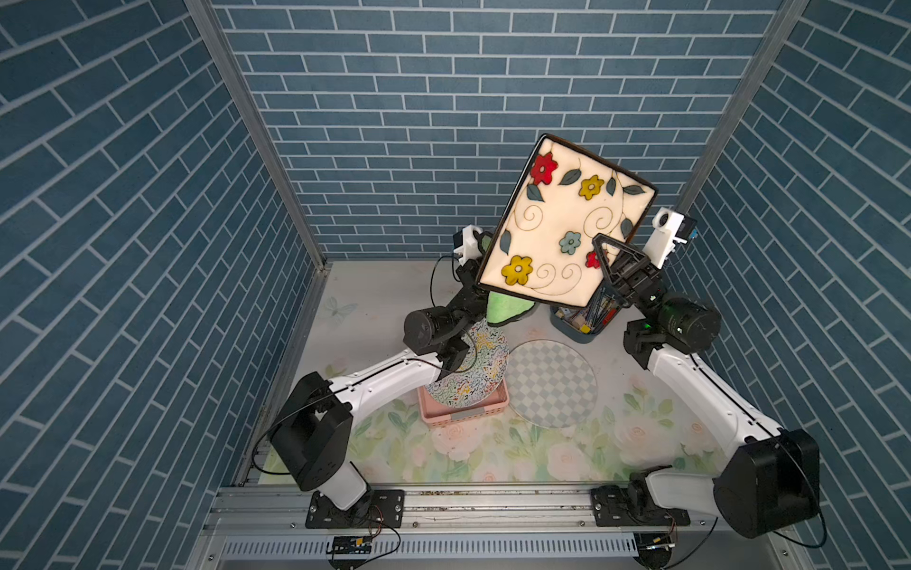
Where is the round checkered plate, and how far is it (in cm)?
(551, 384), 93.7 cm
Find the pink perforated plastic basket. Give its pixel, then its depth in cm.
(434, 413), 87.0 cm
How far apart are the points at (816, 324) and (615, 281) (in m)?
0.482
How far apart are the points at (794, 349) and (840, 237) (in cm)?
23.4
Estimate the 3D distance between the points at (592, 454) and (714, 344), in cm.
47.5
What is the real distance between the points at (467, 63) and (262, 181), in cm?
61.7
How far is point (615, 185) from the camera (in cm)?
46.7
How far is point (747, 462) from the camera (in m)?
0.407
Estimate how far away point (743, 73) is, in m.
0.818
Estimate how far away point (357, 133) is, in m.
0.922
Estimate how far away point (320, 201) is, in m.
1.078
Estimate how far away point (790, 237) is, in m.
0.733
